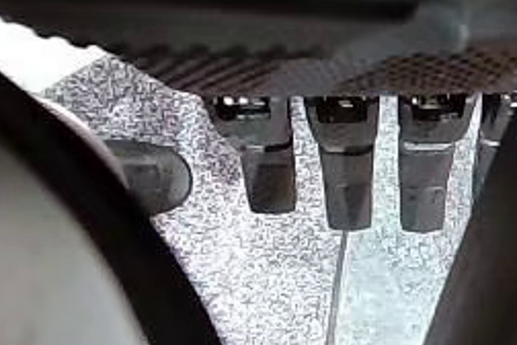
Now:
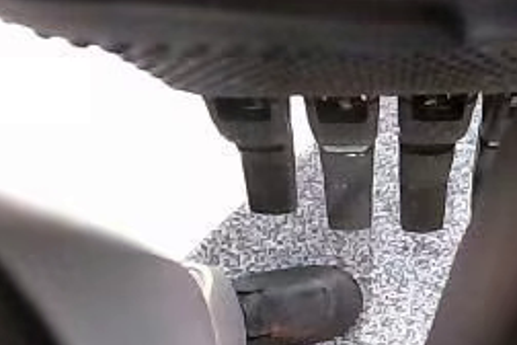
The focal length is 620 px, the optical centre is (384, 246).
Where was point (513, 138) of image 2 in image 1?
on the gripper
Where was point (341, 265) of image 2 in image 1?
[178, 149]
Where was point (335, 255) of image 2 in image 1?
[173, 138]
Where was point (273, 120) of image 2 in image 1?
on the gripper
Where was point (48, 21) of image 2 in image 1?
on the gripper
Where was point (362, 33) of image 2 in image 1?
on the gripper
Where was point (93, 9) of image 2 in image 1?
on the gripper
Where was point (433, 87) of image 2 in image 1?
on the gripper
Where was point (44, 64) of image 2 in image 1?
out of view
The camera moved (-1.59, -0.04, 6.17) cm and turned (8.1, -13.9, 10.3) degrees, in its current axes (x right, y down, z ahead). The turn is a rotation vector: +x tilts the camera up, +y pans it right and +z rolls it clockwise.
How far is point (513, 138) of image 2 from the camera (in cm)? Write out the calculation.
In image 1: it moves with the camera, so can't triangulate
Depth ≈ 6.6 cm
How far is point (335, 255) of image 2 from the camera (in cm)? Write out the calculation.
In image 1: (173, 138)
Lens distortion: small
With the camera's turn undone = (173, 138) rotated by (-8.1, 13.9, -10.3) degrees = (325, 254)
Disparity in x = 325 − 335 = -10 px
Pixels from centre = 325 − 384 = -59 px
Depth = (focal length × move right − pixels from centre × move ahead) / disparity = (620 × (-1.59) − (-59) × 6.17) / (-10) = (-985.8 − (-364.03)) / (-10) = -621.77 / (-10) = 62.2 cm
